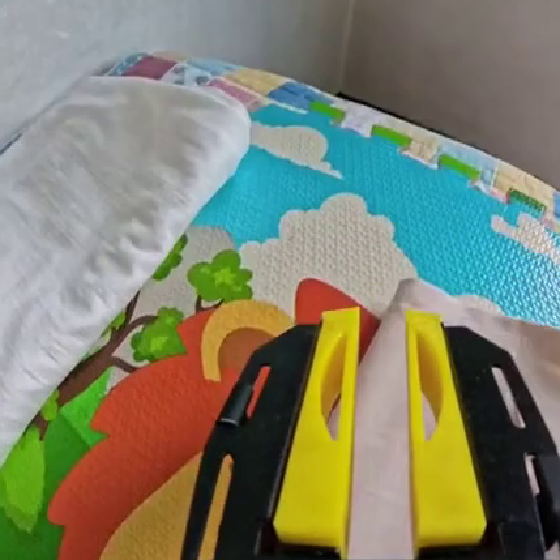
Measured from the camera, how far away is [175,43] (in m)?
0.57

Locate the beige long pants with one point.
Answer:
(539, 400)

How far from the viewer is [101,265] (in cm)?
26.1

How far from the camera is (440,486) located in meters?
0.06

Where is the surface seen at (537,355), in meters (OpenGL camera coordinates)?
(0.175, -0.052, -0.207)

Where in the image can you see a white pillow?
[43, 256]

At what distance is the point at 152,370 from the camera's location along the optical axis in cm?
24.3

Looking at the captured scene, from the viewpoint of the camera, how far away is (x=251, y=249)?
0.928ft

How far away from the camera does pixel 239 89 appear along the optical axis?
1.331 ft

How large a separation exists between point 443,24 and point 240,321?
105.8 cm

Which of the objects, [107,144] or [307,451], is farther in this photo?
[107,144]

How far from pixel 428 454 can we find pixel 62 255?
302 millimetres

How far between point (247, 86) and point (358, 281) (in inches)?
11.69

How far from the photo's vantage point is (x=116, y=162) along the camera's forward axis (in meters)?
0.30

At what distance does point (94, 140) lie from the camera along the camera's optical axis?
31.6 cm

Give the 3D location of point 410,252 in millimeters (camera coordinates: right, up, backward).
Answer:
(97, 22, -265)

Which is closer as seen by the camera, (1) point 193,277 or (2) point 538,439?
(2) point 538,439

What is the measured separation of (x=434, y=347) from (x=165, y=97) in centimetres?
29.9

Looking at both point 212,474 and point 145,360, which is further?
point 145,360
